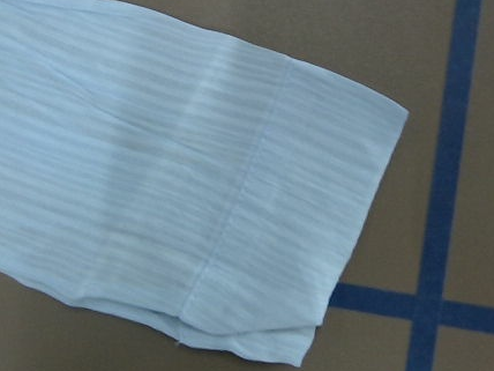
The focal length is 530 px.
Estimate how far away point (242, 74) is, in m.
0.218
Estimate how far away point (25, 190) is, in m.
0.219
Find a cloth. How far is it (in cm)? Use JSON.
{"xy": [165, 173], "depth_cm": 21.7}
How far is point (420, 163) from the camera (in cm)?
21.3
